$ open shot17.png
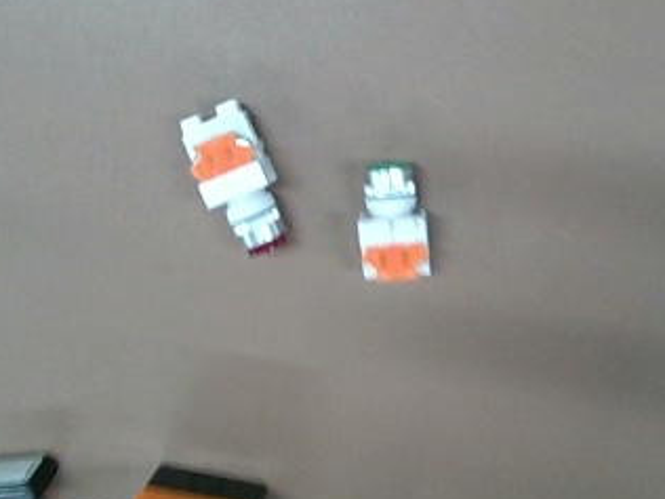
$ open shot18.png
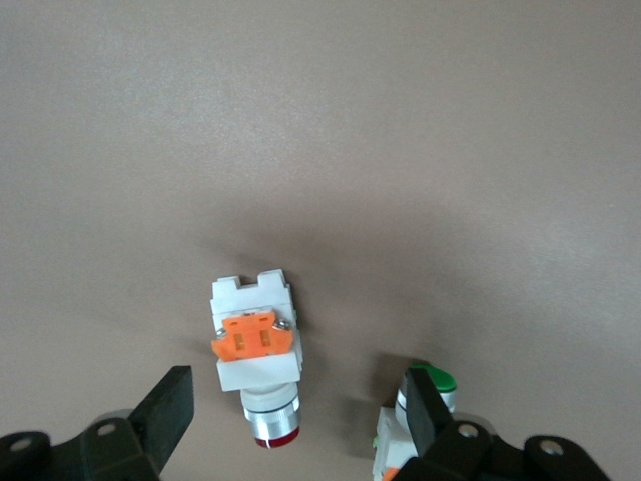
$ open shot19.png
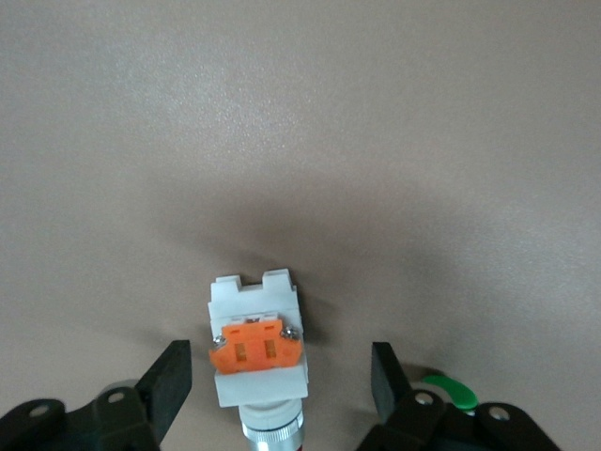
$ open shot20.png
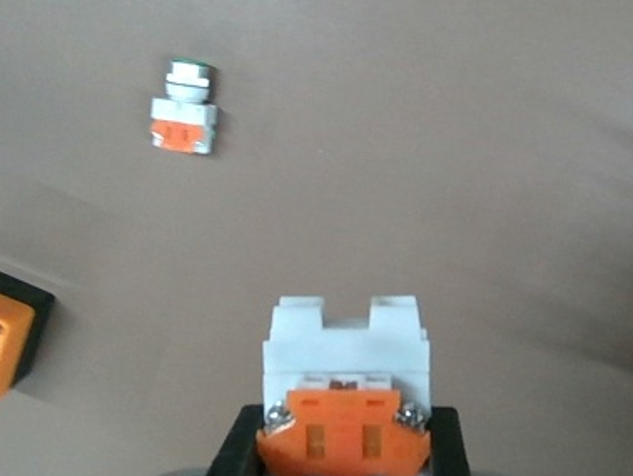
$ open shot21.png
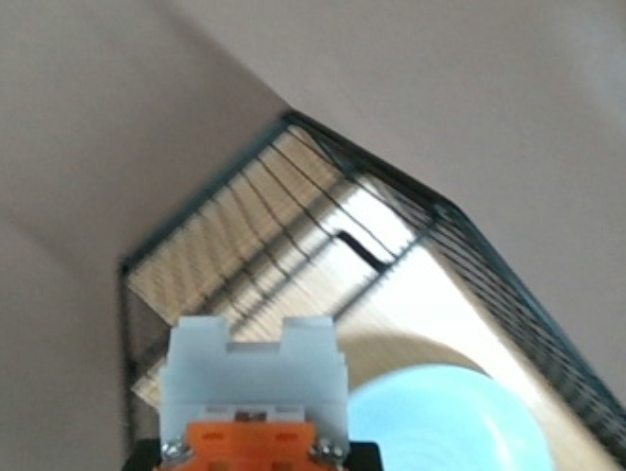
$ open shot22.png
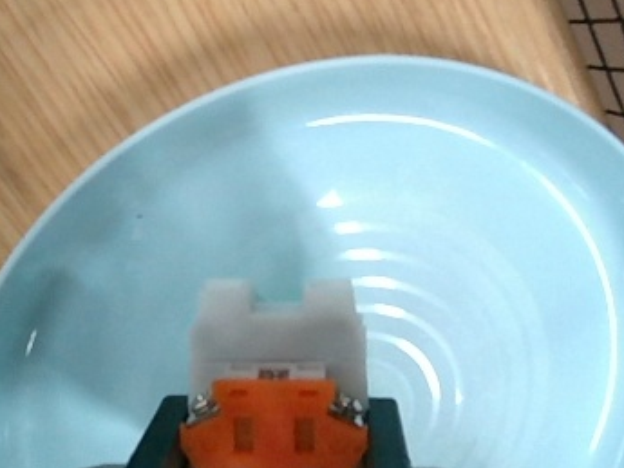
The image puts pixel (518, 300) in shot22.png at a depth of 18 cm.
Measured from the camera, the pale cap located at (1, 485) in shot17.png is 51 cm away.
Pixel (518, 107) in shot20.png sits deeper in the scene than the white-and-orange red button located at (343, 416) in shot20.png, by 31 cm.
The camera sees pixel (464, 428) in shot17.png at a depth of 49 cm.
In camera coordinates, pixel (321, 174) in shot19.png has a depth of 16 cm.
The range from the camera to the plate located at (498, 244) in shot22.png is 18 cm.
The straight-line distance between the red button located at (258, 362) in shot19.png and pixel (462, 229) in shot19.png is 11 cm.
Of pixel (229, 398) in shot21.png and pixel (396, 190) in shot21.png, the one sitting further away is pixel (396, 190) in shot21.png.
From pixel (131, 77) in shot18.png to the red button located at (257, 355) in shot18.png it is 14 cm.
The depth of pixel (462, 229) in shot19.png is 17 cm.
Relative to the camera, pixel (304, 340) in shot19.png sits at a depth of 18 cm.
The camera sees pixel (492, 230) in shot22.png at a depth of 17 cm.
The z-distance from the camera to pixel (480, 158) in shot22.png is 17 cm.
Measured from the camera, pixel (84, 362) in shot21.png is 50 cm away.
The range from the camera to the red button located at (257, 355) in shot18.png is 18 cm.
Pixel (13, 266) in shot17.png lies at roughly 50 cm from the camera.
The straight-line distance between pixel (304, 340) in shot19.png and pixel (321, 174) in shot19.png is 8 cm.
